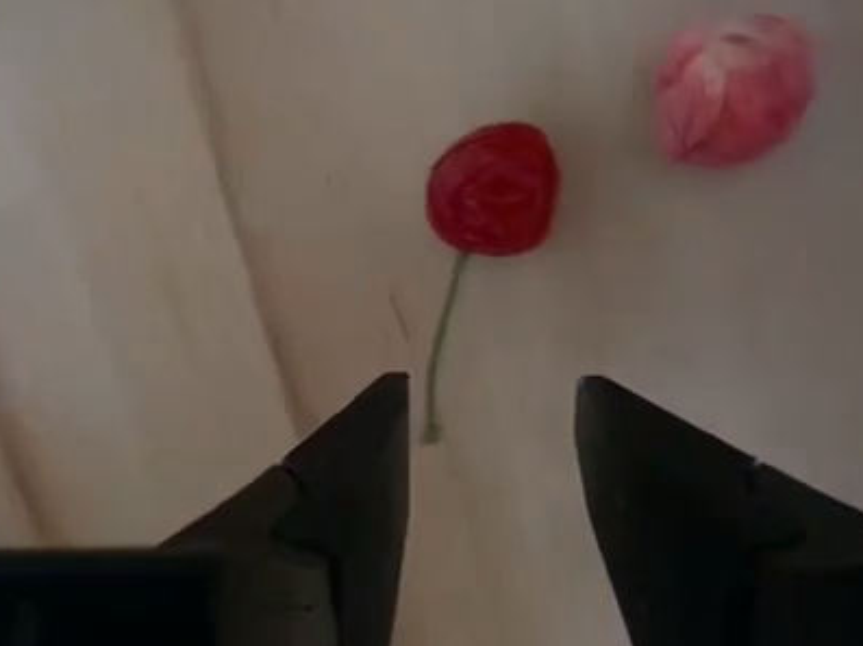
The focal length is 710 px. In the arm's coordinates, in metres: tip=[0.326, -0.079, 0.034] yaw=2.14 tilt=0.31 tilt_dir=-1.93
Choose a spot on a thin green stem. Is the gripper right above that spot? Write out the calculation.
Thin green stem: pixel (435, 344)
Spot straight below the gripper: (514, 359)
Gap right in the picture ≈ -0.016 m
Gap up in the picture ≈ 0.002 m
Picture right, in the arm's axes = (cos(yaw), sin(yaw)) = (cos(2.14), sin(2.14)) = (-0.539, 0.842)
Picture up, in the arm's axes = (-sin(yaw), cos(yaw)) = (-0.842, -0.539)
Move = gap right × picture right + gap up × picture up = -0.016 × (-0.539, 0.842) + 0.002 × (-0.842, -0.539) = (0.007, -0.015) m
Goal = tip + move = (0.326, -0.079) + (0.007, -0.015) = (0.333, -0.094) m
Distance to move = √(0.007² + (-0.015)²) = 0.017 m
Lined up (within 0.02 m)? 0.017 < 0.02, so yes
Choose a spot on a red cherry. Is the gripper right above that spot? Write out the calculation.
Red cherry: pixel (492, 190)
Spot straight below the gripper: (514, 359)
Gap right in the picture ≈ -0.003 m
Gap up in the picture ≈ 0.035 m
Picture right, in the arm's axes = (cos(yaw), sin(yaw)) = (cos(2.14), sin(2.14)) = (-0.539, 0.842)
Picture up, in the arm's axes = (-sin(yaw), cos(yaw)) = (-0.842, -0.539)
Move = gap right × picture right + gap up × picture up = -0.003 × (-0.539, 0.842) + 0.035 × (-0.842, -0.539) = (-0.028, -0.021) m
Goal = tip + move = (0.326, -0.079) + (-0.028, -0.021) = (0.298, -0.100) m
Distance to move = √((-0.028)² + (-0.021)²) = 0.035 m
Lined up (within 0.02 m)? 0.035 ≥ 0.02, so no
